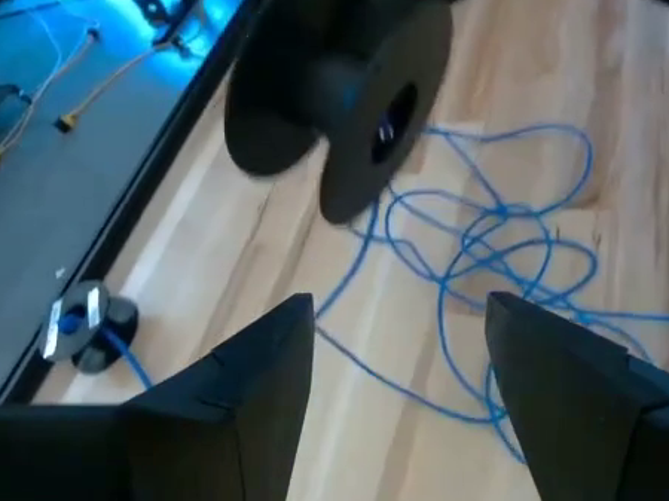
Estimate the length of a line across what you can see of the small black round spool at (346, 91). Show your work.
Real span: about 5.8 cm
Opposite edges: (245, 41), (421, 129)
Apparent span = sqrt((421 - 245)^2 + (129 - 41)^2) = 197 px
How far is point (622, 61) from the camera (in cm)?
35.8
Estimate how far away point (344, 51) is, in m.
0.145
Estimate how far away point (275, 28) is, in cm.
13.1
